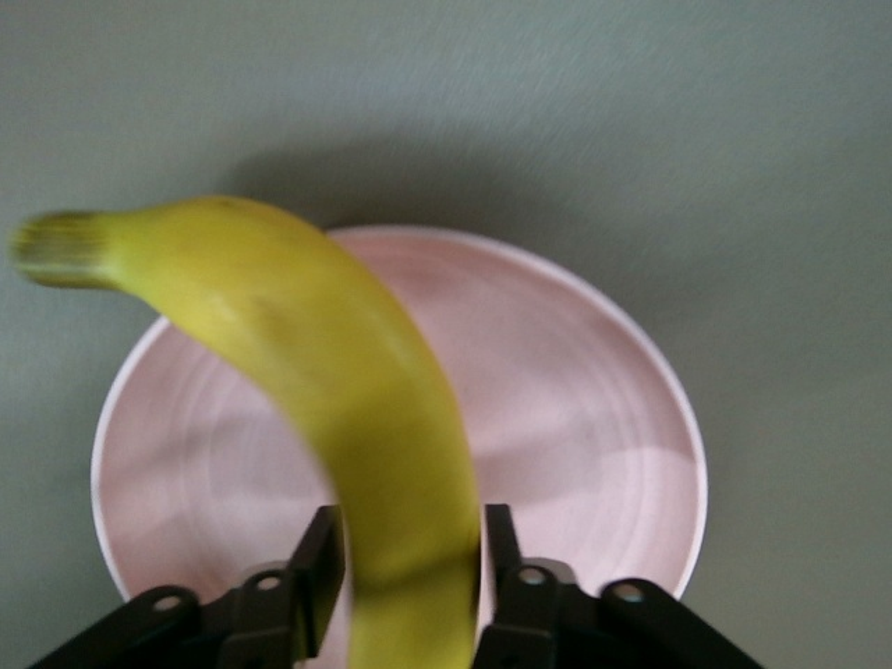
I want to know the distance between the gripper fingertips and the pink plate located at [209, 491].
78 mm
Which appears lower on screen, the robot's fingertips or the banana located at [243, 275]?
The robot's fingertips
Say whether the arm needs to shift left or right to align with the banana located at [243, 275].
Left
